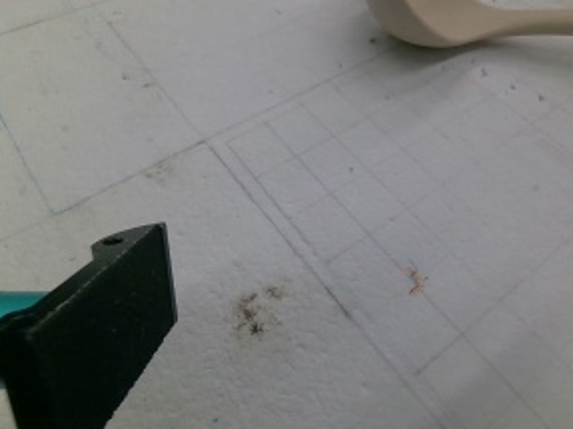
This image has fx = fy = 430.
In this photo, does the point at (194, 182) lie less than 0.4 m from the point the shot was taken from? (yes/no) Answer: yes
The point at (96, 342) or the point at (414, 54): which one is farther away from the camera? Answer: point at (414, 54)
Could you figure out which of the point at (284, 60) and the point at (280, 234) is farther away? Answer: point at (284, 60)
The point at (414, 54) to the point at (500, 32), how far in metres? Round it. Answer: 0.04
